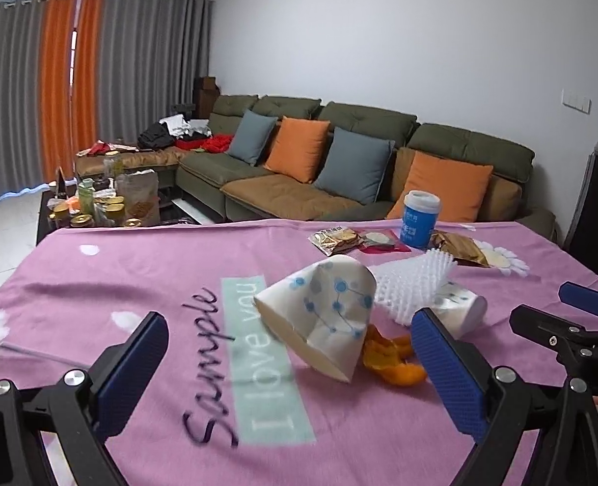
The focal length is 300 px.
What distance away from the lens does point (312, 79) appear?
219.2 cm

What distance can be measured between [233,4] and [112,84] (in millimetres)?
1711

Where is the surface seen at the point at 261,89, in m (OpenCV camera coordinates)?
(-0.359, -1.496, 2.663)

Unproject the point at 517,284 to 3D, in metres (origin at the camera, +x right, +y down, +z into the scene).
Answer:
(0.316, 0.064, 0.350)

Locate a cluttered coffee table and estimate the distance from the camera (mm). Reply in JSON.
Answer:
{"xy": [110, 204], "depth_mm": 873}

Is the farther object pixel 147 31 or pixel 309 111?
pixel 147 31

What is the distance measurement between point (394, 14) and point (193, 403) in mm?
2239

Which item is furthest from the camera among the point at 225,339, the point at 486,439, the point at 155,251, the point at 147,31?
the point at 147,31

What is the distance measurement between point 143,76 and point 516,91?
364.2 centimetres

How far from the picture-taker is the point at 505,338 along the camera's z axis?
253mm

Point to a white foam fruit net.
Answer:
[414,283]

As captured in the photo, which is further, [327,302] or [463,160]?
[463,160]

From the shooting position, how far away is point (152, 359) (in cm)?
9.0

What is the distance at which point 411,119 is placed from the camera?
156.9 centimetres

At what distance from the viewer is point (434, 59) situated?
1458 millimetres

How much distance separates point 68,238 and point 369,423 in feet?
1.385

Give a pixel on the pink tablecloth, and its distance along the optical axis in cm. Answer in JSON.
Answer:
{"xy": [100, 283], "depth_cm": 26.4}

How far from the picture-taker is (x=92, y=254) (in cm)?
31.4

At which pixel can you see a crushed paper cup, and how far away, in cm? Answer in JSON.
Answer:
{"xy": [321, 312], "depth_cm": 20.7}

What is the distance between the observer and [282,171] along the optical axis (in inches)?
75.93

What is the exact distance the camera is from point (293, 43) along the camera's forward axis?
223.1 cm
